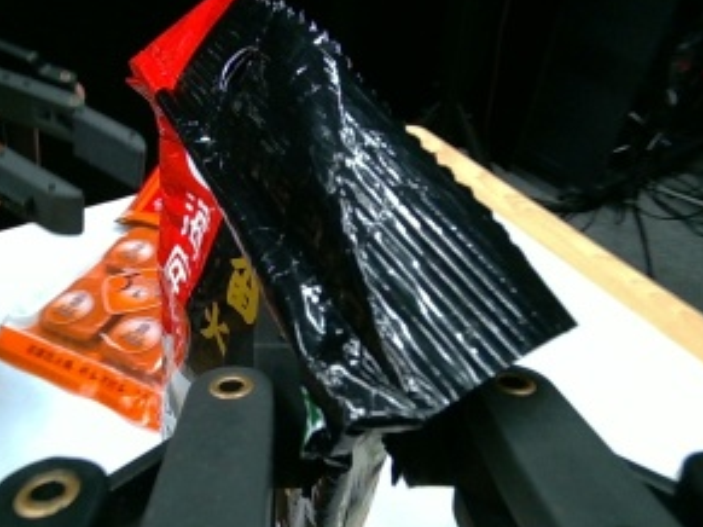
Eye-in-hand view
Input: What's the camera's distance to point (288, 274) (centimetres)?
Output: Approximately 8.0 cm.
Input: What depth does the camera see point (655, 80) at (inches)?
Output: Looks like 65.6 in.
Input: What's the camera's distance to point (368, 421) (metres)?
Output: It's about 0.067 m away.
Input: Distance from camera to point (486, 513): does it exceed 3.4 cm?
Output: Yes
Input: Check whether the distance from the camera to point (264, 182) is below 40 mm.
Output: No
